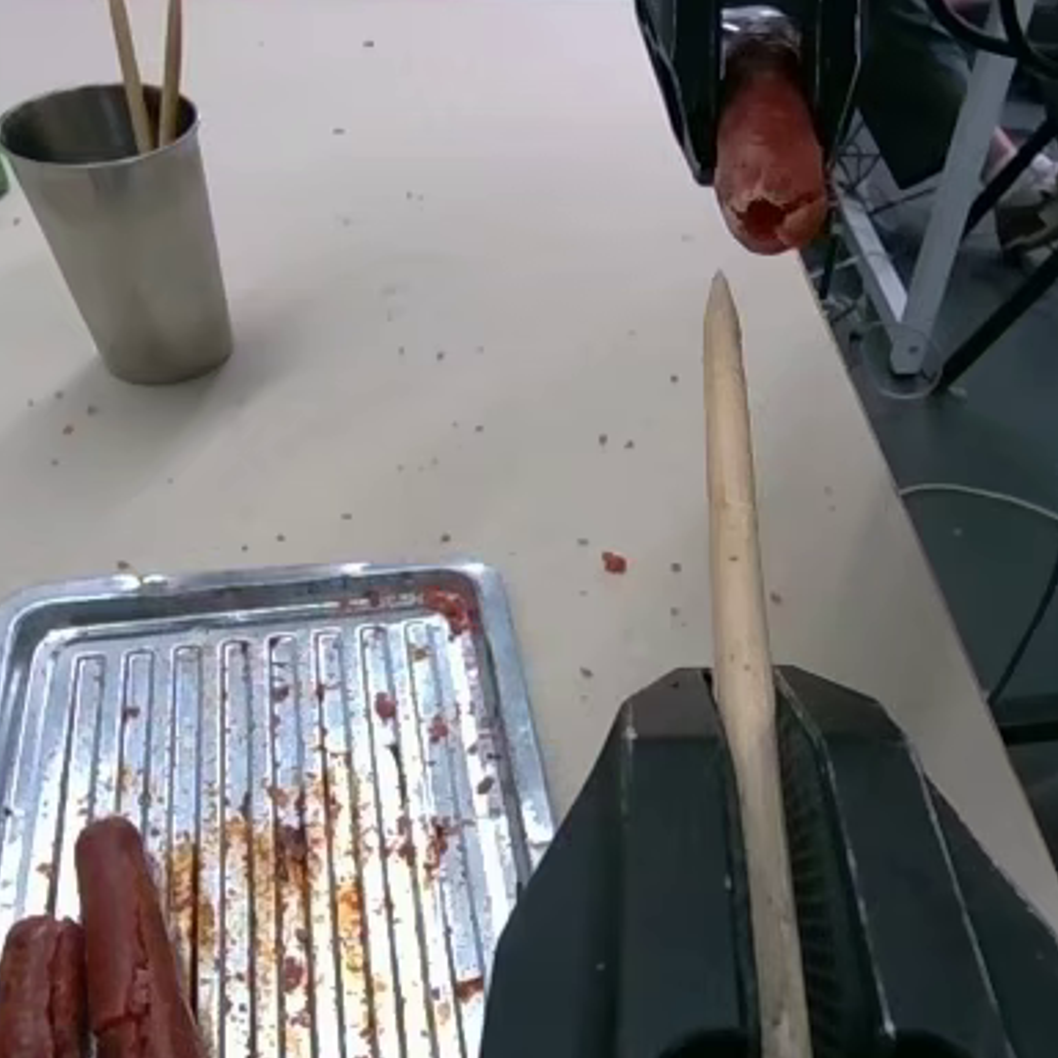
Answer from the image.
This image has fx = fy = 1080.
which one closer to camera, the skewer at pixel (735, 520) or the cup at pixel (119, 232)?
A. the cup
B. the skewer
B
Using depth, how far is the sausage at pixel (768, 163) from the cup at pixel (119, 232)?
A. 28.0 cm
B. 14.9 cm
A
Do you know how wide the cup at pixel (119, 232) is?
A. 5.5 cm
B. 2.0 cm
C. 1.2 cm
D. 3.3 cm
A
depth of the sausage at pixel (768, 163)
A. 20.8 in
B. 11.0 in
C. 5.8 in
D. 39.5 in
C
